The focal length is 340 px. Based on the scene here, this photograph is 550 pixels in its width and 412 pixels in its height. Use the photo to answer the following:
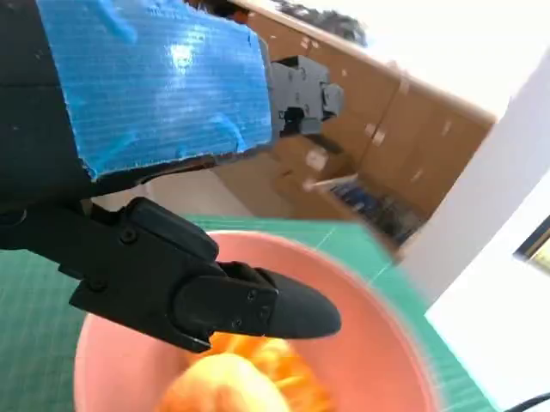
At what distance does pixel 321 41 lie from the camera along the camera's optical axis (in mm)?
1984

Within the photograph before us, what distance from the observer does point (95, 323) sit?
0.167 m

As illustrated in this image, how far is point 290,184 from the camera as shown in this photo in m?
1.911

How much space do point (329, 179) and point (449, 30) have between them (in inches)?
36.71

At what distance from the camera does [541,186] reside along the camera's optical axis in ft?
2.422

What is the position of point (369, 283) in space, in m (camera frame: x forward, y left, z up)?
(0.413, -0.118, -0.093)

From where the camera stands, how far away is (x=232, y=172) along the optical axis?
2076mm

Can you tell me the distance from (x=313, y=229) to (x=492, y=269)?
71.3 cm

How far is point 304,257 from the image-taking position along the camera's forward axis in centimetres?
28.3

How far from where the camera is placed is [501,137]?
77.6cm

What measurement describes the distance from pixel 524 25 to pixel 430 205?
32.73 inches

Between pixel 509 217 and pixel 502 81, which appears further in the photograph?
pixel 502 81

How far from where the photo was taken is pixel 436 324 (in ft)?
1.267

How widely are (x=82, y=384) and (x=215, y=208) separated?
1.576 meters

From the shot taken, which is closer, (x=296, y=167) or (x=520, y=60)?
(x=520, y=60)

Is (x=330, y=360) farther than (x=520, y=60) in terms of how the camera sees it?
No

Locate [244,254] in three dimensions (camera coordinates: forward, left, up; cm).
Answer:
(27.9, 2.4, -3.8)

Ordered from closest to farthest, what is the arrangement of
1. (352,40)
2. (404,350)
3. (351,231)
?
(404,350), (351,231), (352,40)

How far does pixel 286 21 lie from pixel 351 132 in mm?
954

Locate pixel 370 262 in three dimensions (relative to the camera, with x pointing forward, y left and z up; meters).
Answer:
(0.456, -0.131, -0.073)

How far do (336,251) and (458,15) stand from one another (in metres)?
1.692

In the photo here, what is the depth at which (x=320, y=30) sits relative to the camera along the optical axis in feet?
6.786

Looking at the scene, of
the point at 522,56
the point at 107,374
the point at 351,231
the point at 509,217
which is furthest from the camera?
the point at 522,56
